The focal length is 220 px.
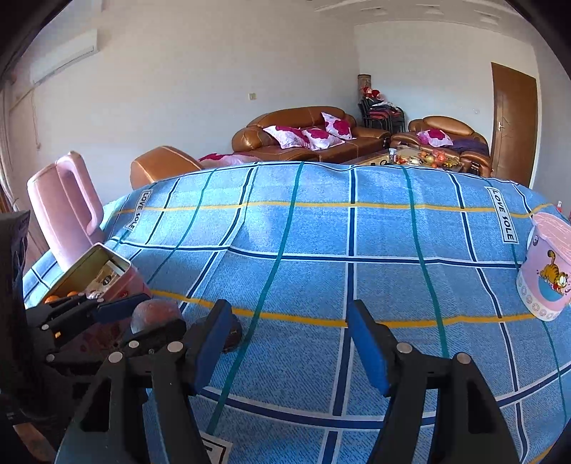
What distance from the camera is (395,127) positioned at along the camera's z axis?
9.624 feet

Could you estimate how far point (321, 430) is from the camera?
96 millimetres

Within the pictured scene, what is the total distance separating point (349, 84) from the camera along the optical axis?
301.9 cm

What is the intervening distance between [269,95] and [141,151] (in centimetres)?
167.5

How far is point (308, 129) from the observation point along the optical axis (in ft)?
7.66

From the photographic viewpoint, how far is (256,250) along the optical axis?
0.25m

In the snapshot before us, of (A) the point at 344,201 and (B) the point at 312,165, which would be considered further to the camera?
(B) the point at 312,165

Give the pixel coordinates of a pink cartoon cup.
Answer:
[545,267]

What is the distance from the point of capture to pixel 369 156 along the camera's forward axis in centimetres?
241.4

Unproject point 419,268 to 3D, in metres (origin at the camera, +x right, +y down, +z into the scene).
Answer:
(0.132, 0.023, 0.191)

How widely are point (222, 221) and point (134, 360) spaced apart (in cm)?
25.3

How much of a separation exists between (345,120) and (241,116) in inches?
57.73

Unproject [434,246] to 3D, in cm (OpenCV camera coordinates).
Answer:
(16.6, 0.1, 20.9)

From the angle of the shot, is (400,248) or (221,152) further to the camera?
(221,152)

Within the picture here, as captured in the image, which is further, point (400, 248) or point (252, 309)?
point (400, 248)

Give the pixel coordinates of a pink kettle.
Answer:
(68, 214)

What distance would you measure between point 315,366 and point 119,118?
2.41 m

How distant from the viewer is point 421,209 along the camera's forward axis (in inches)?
9.15

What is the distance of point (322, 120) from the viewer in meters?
2.57
